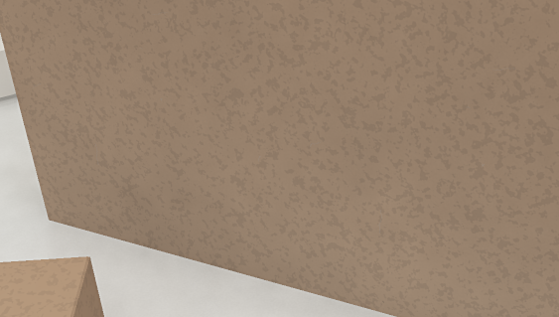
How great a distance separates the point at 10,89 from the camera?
0.57 m

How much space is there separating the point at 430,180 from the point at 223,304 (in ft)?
0.35

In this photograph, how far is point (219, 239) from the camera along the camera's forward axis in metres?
0.42

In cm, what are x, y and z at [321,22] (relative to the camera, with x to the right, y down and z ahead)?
(1.4, -4.5, 34.2)

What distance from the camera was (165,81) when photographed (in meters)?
0.39

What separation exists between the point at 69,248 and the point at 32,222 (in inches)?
1.22

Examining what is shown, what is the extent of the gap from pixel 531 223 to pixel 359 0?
0.09 meters

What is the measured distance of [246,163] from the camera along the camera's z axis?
392 millimetres

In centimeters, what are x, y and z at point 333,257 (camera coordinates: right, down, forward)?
(2.1, 3.9, 39.5)

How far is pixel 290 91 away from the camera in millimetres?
364

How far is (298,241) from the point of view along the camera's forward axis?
400mm

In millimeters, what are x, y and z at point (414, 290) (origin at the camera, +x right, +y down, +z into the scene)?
(51, 50, 383)

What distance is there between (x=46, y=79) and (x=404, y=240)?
6.42 inches

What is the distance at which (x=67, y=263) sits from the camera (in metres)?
0.38

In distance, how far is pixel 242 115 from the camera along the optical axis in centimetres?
38.1

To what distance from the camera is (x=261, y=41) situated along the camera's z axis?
0.36 metres
